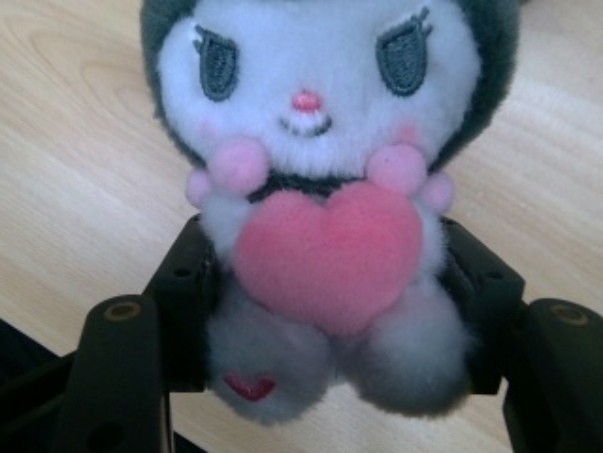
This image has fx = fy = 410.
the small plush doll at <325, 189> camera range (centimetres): 6.7
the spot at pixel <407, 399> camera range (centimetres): 6.4
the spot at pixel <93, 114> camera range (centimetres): 20.0
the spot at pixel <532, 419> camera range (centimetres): 6.2
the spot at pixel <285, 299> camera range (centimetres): 6.3
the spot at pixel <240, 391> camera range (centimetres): 6.9
